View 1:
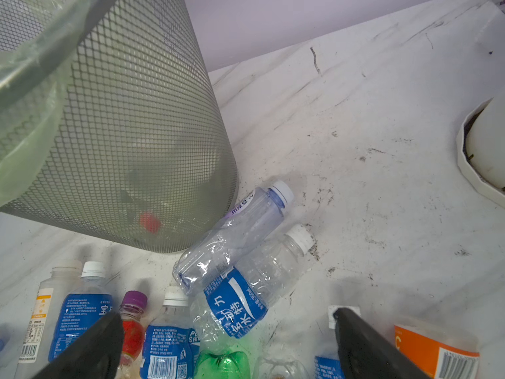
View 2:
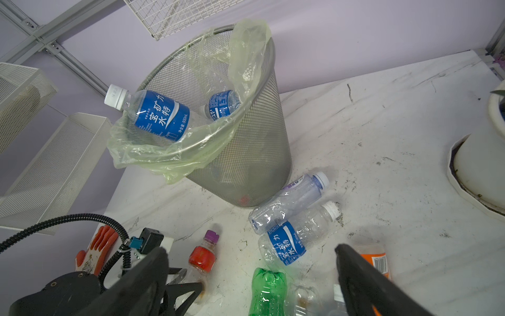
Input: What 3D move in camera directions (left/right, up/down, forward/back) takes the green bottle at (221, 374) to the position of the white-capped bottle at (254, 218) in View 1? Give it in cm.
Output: 4.1 cm right, 14.1 cm up, 5.8 cm forward.
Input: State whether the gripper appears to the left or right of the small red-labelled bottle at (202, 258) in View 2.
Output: Right.
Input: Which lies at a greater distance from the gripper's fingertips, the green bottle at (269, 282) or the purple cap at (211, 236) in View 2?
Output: The purple cap.
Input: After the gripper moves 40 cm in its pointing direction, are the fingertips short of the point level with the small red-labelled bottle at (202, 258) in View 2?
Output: No.
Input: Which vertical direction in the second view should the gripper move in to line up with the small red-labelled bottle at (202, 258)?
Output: Down.
